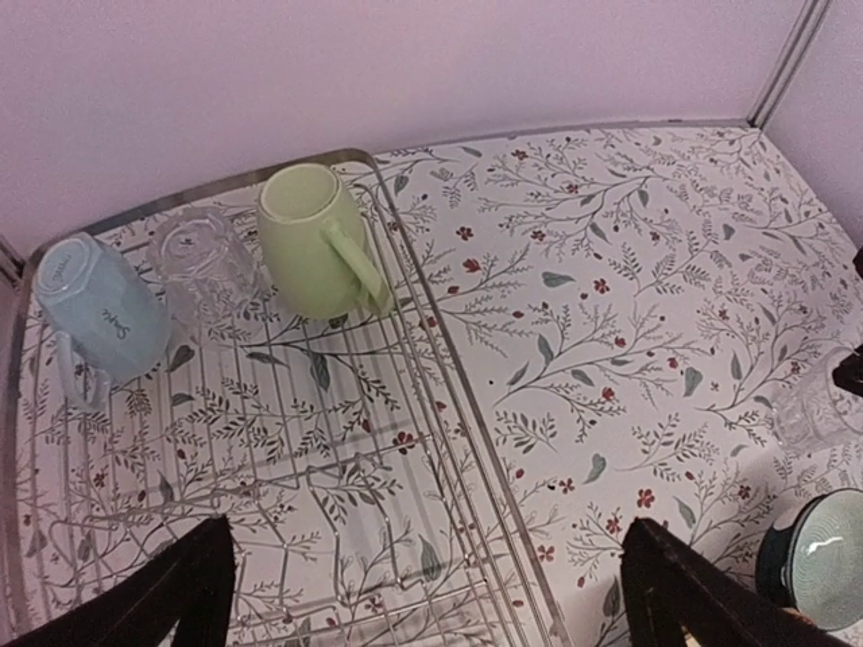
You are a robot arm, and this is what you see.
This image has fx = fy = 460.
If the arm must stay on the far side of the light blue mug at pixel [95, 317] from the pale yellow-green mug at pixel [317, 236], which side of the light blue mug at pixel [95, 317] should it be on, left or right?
Left.
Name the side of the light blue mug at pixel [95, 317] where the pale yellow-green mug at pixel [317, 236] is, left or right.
Right.
